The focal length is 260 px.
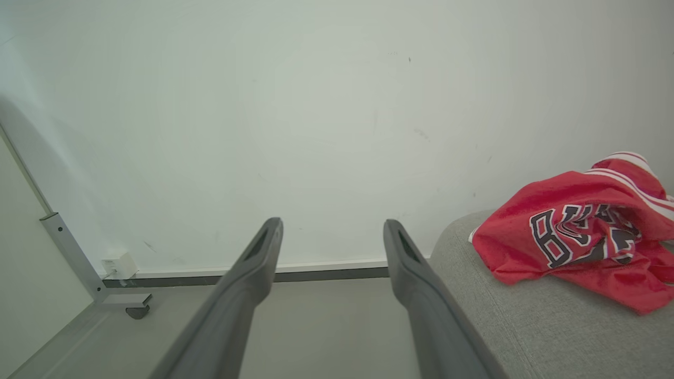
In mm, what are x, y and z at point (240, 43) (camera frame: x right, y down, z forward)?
(-215, -371, 565)

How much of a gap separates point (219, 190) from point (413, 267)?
757 millimetres

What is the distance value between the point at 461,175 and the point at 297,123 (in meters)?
0.429

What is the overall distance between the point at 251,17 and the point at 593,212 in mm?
667

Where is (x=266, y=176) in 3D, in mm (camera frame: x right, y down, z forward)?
(-192, -93, 703)

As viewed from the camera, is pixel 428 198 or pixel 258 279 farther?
pixel 428 198

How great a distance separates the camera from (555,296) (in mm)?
255

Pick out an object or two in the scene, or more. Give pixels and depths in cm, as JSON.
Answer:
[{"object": "jersey", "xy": [574, 237], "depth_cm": 23.0}]

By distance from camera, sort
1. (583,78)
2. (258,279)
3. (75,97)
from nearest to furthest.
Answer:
(258,279), (583,78), (75,97)

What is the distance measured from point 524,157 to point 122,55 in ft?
3.288

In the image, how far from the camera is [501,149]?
1.980ft

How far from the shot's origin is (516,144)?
23.40 inches

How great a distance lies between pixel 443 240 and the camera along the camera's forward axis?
454 mm

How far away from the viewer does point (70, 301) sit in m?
0.719

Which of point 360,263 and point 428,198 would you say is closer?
point 428,198

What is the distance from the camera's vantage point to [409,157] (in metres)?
0.638

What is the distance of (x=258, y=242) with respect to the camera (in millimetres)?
94

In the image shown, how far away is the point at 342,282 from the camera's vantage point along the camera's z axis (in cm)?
82.7
